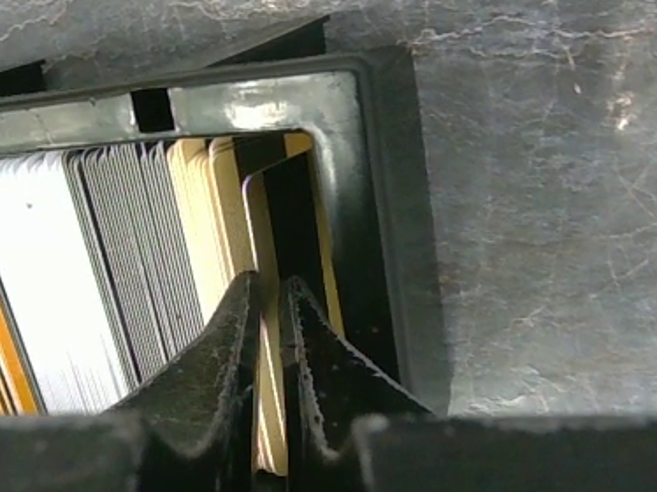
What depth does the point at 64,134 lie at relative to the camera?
12.4 centimetres

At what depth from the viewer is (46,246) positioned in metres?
0.149

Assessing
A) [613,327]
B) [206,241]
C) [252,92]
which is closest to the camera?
[252,92]

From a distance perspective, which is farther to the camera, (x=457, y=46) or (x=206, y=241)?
(x=457, y=46)

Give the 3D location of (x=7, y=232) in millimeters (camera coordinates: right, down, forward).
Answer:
(-72, -3, 150)

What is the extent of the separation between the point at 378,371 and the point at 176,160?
0.060 meters

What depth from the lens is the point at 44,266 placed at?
15.2cm

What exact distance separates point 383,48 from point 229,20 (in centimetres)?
4.2

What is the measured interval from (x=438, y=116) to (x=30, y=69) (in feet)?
0.400

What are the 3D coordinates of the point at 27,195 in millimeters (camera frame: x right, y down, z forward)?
(-65, -11, 144)

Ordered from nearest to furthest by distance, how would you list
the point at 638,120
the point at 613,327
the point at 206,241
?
the point at 206,241, the point at 638,120, the point at 613,327

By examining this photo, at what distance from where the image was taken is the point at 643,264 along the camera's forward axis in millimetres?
175

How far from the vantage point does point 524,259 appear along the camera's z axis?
0.183 m

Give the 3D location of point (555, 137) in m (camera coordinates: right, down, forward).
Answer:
(0.054, -0.026, 0.168)

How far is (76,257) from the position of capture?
148mm

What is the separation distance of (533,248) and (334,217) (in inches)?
3.21

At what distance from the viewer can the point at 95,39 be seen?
19.3 cm

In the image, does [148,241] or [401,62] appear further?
[401,62]

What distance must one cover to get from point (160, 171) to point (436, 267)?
0.089 m

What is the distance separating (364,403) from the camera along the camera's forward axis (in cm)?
8.3

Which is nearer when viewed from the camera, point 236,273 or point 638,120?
point 236,273

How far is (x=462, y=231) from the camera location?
0.607ft
